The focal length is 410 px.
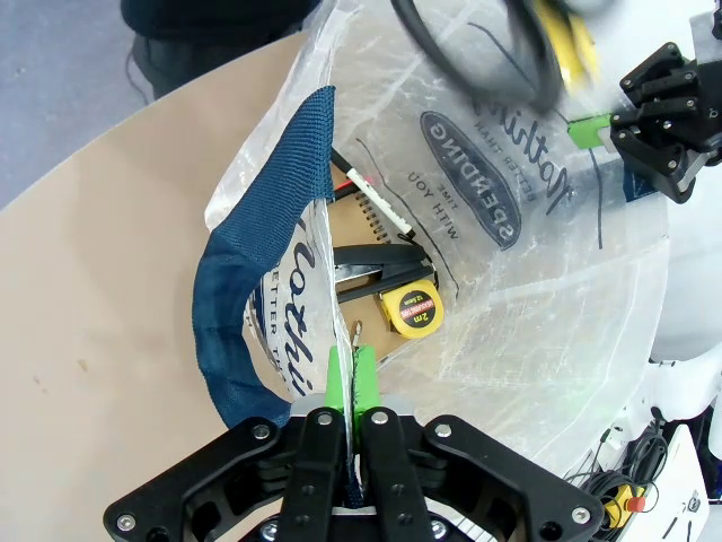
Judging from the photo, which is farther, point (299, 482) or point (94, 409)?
point (94, 409)

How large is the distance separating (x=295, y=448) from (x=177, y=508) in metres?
0.035

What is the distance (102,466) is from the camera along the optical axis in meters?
0.282

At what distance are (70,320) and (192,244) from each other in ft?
0.437

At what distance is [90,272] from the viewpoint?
12.37 inches

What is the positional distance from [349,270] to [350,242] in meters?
0.030

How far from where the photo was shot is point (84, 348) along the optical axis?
0.299 m

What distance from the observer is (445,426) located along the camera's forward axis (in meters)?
0.105

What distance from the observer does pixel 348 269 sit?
36.8 cm

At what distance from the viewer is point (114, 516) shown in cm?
6.8

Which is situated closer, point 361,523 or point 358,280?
point 361,523

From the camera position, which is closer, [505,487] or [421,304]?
[505,487]

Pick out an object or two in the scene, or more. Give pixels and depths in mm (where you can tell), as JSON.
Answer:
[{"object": "brown notebook", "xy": [367, 237], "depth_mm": 387}, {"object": "blue handle", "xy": [234, 265]}]

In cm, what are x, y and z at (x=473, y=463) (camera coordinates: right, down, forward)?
(3.0, 4.5, 9.1)

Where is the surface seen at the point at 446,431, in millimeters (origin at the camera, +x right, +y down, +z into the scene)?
(25, 40, 102)

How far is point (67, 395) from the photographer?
0.284 metres

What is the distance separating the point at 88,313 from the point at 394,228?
29.8cm

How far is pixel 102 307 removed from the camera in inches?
12.31
